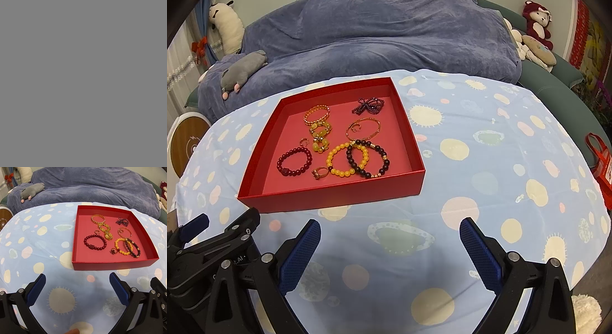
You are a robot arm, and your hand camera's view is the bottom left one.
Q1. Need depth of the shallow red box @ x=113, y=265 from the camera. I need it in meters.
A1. Maybe 0.16 m.

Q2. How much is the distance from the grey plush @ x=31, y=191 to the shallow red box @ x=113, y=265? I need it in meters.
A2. I get 1.18 m.

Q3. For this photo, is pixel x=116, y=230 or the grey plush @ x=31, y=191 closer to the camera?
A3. Closer: pixel x=116, y=230

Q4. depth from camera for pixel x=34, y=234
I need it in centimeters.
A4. It's 25 cm away.

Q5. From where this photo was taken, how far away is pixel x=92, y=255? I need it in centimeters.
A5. I'd estimate 21 cm.

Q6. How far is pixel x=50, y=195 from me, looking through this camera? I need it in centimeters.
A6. It's roughly 69 cm from the lens.

